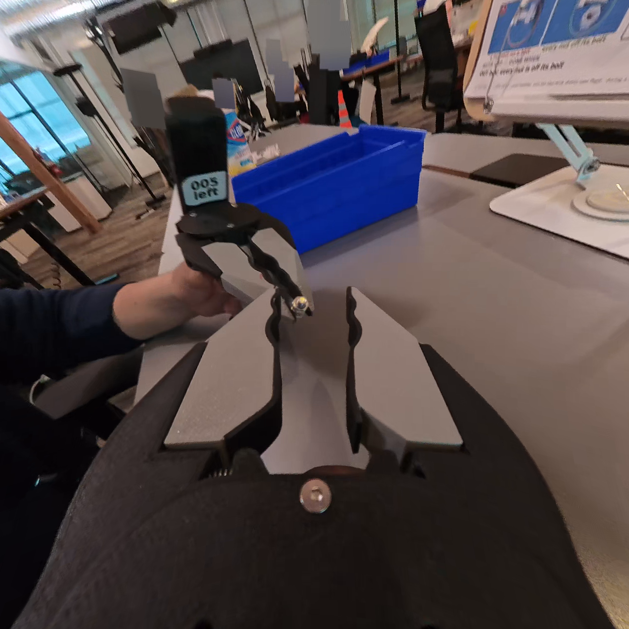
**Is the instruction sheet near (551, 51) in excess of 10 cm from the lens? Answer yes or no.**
yes

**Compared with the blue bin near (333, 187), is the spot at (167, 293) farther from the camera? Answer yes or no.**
no

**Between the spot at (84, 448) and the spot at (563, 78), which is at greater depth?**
spot at (84, 448)

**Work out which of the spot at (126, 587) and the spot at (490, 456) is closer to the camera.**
spot at (126, 587)

